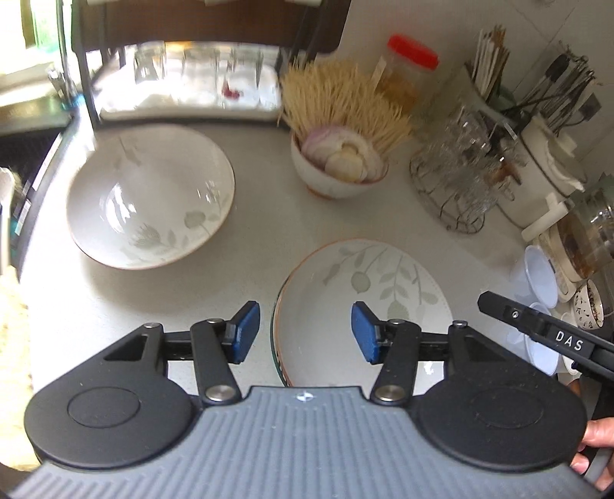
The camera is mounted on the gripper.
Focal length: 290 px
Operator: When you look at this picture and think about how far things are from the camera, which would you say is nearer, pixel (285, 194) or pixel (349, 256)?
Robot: Pixel (349, 256).
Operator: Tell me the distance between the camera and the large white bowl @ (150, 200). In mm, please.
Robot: 277 mm.
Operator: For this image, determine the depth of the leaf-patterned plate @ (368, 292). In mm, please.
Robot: 296 mm.
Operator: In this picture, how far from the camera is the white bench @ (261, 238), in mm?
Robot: 300 mm.
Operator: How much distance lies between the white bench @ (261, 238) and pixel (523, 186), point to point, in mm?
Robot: 492 mm.
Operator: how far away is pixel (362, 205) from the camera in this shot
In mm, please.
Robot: 368 mm.
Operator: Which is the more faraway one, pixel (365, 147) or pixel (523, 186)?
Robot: Pixel (523, 186).
